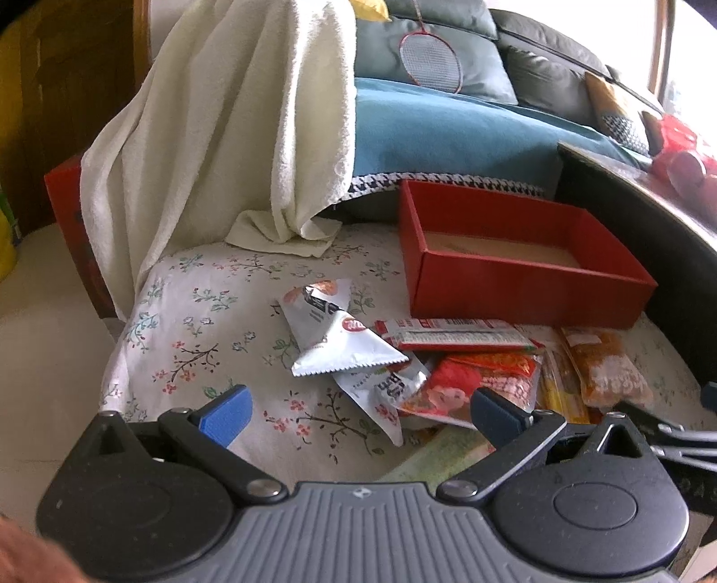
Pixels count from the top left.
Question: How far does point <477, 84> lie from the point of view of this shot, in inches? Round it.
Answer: It's 33 inches away.

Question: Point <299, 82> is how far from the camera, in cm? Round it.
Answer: I'd say 29 centimetres.

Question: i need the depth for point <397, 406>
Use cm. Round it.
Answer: It's about 20 centimetres away.

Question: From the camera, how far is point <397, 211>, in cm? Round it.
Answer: The camera is 44 centimetres from point <397, 211>.

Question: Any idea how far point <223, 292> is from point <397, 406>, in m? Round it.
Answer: Roughly 0.20 metres.

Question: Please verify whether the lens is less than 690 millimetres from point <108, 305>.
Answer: Yes

